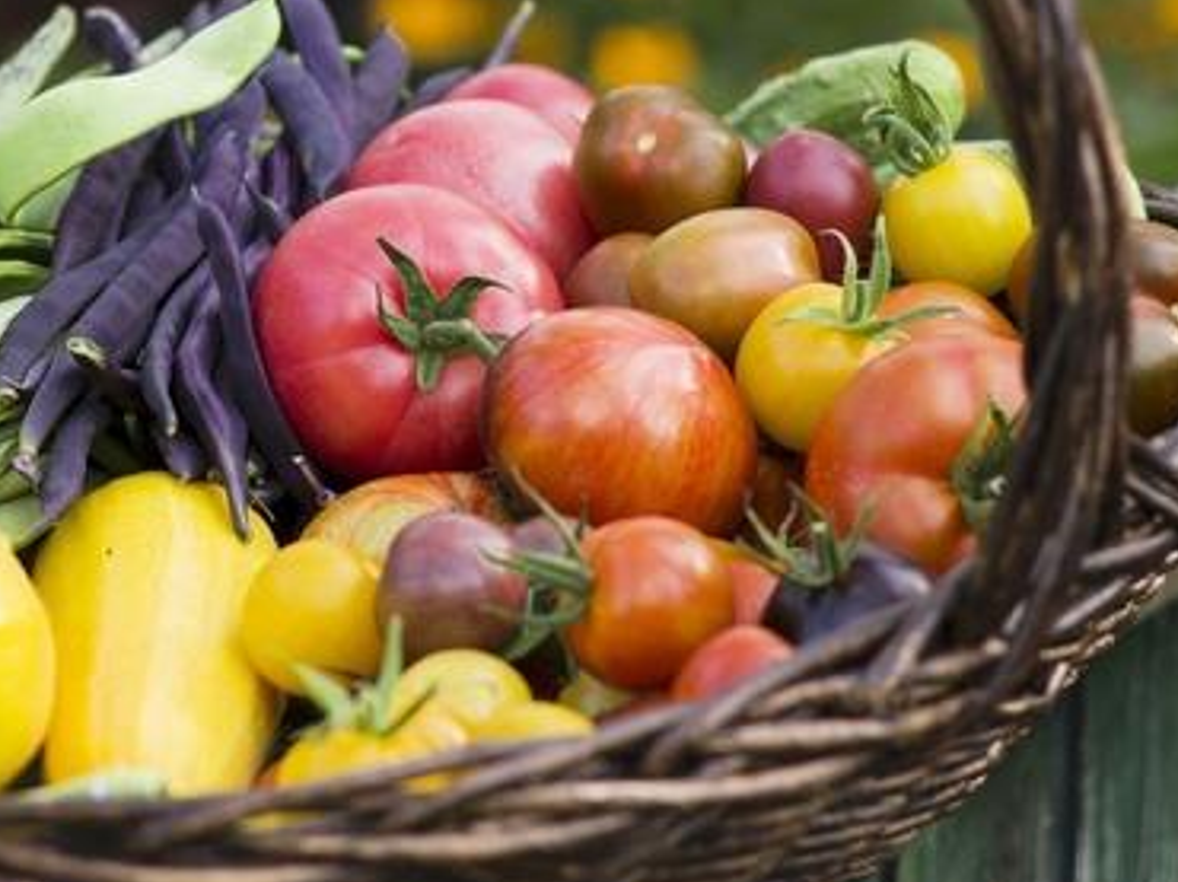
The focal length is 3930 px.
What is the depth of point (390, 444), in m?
1.012
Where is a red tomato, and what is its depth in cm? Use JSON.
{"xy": [354, 345], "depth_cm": 101.1}
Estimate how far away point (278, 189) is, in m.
1.097
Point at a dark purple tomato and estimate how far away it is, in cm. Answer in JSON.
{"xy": [845, 597], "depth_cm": 88.3}
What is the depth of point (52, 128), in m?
1.047
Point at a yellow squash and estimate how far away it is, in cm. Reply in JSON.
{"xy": [154, 638], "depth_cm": 94.0}
